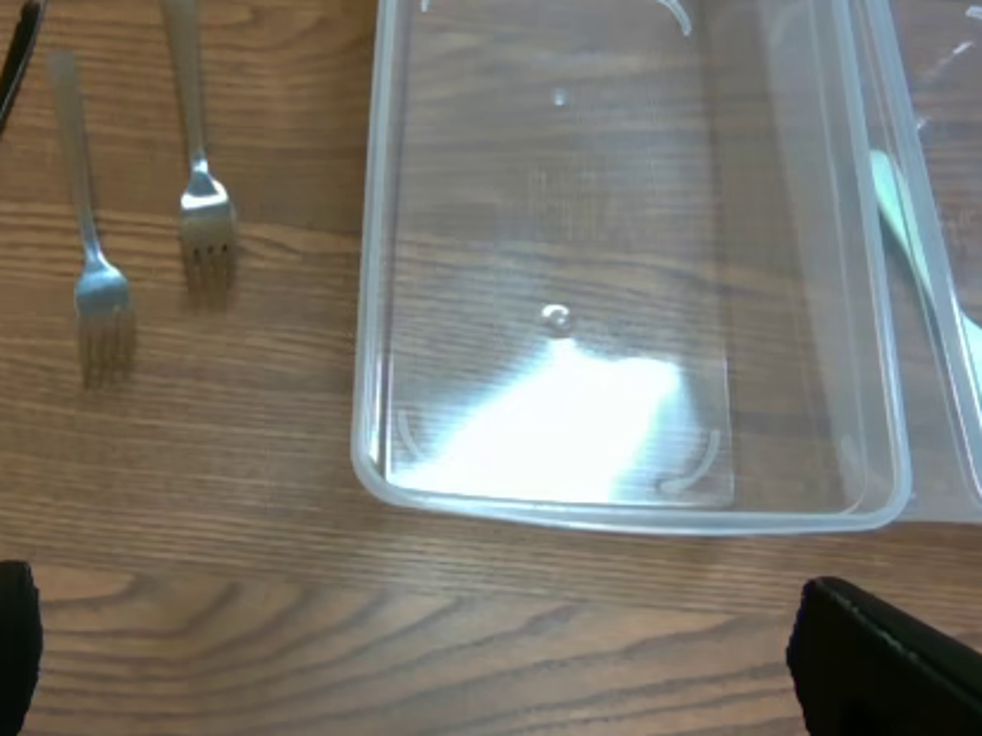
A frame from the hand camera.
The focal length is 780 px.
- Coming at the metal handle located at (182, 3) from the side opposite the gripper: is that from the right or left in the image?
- Left
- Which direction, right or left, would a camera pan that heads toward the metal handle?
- Left
